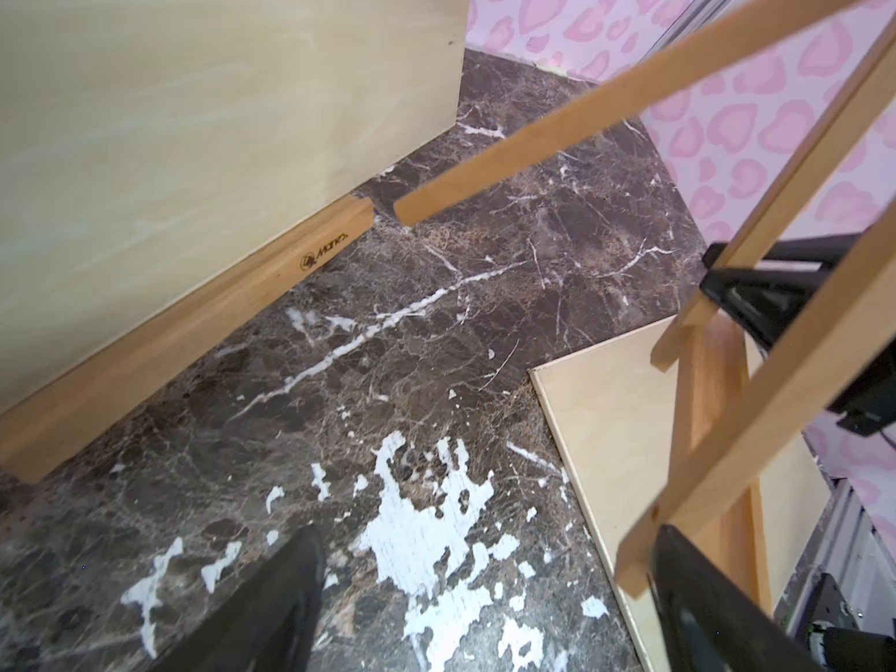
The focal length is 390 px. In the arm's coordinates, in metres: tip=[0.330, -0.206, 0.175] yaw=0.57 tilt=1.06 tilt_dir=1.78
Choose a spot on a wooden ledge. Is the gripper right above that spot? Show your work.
Wooden ledge: pixel (183, 338)
Spot straight below the gripper: (330, 544)
Gap right in the image ≈ -0.089 m
Gap up in the image ≈ 0.075 m
Image right, in the arm's axes = (cos(yaw), sin(yaw)) = (cos(0.57), sin(0.57)) = (0.842, 0.540)
Image up, in the arm's axes = (-sin(yaw), cos(yaw)) = (-0.540, 0.842)
Move = gap right × image right + gap up × image up = -0.089 × (0.842, 0.540) + 0.075 × (-0.540, 0.842) = (-0.115, 0.015) m
Target = tip + move = (0.330, -0.206) + (-0.115, 0.015) = (0.215, -0.191) m
Distance to move = √((-0.115)² + 0.015²) = 0.116 m
Lined up (within 0.02 m)? 0.116 ≥ 0.02, so no
